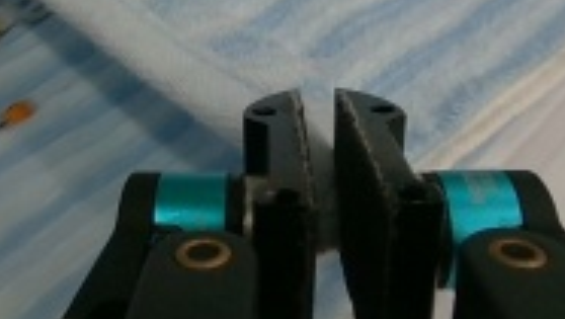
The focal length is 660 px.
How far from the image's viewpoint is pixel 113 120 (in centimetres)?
17.4

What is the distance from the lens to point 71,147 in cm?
16.8

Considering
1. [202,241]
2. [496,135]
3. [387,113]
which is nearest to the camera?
[202,241]

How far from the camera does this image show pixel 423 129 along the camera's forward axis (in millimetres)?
175

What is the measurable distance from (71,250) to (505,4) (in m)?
0.146

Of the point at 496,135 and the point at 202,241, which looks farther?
the point at 496,135

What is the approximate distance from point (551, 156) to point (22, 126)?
0.141m

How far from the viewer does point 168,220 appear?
83 millimetres

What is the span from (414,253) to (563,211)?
11.1 centimetres

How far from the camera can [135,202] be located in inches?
3.35

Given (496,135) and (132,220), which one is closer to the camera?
(132,220)

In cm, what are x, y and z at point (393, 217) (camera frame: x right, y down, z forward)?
(1.2, 0.6, 7.6)

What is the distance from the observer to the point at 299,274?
0.078 metres

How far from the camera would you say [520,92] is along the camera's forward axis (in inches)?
7.35

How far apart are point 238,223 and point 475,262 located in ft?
0.095

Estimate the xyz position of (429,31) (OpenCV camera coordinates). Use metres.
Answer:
(0.043, -0.038, 0.196)

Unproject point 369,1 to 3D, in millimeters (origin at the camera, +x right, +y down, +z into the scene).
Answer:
(26, -49, 202)

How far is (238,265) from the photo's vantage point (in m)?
0.067

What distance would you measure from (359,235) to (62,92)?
11.6 centimetres

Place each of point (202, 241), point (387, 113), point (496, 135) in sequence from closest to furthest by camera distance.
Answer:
1. point (202, 241)
2. point (387, 113)
3. point (496, 135)

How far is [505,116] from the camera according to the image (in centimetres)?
18.2
